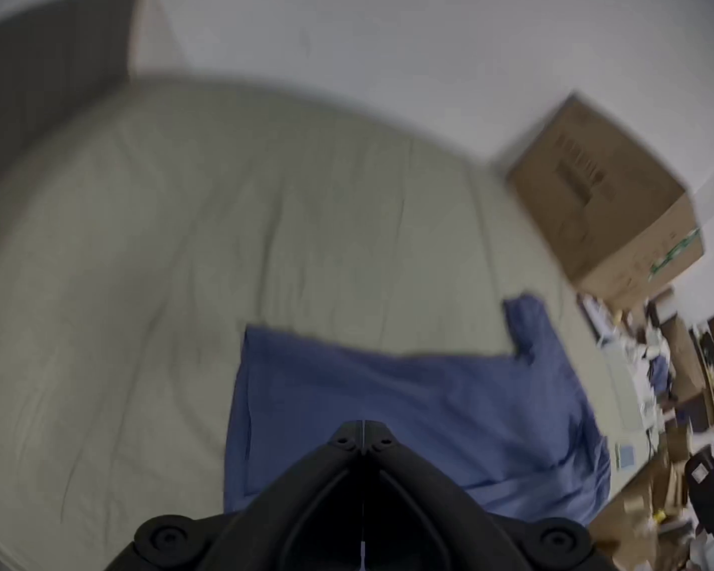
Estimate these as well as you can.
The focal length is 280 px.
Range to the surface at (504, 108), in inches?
32.4

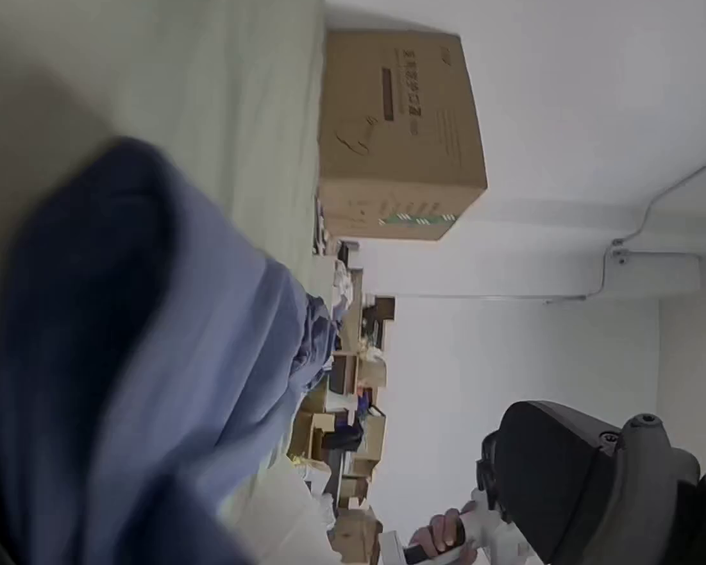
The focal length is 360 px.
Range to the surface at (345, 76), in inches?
39.1

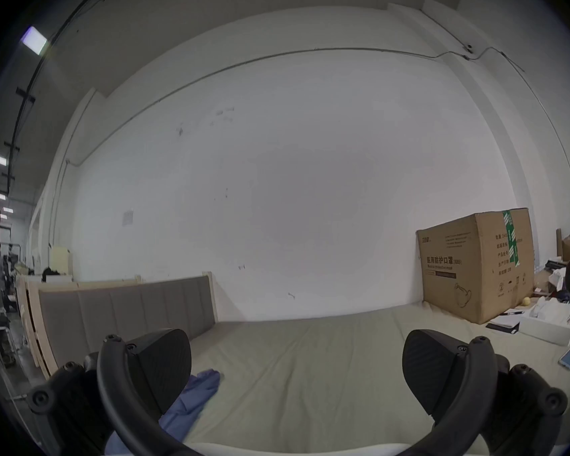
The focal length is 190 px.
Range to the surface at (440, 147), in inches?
45.9

